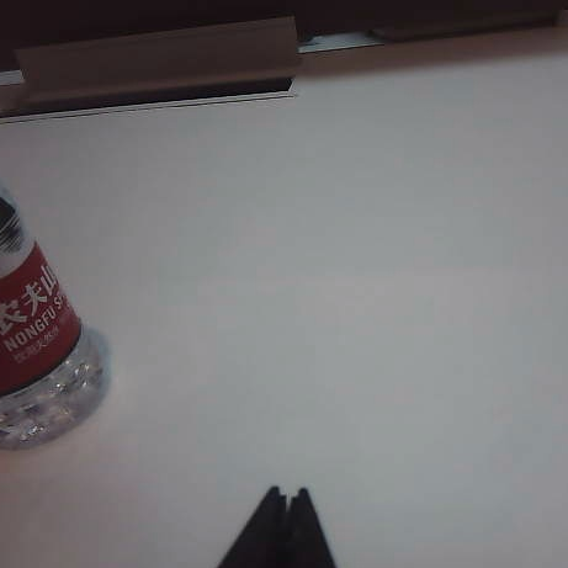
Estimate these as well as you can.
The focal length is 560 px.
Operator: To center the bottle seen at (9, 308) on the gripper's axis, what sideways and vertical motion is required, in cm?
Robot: left by 13.0 cm, down by 4.4 cm
